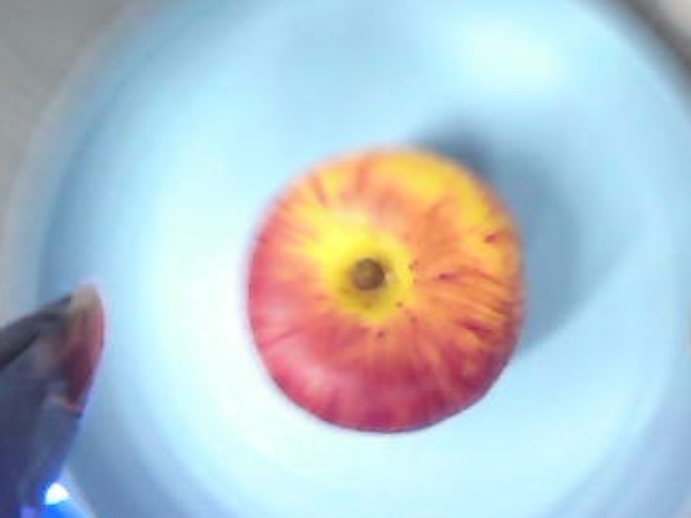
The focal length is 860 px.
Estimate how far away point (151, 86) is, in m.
0.246
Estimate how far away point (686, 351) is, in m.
0.237
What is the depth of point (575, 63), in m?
0.243
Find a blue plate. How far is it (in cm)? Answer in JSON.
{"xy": [303, 46], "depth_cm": 25.1}
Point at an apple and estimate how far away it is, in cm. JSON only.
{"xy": [383, 298], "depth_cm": 18.9}
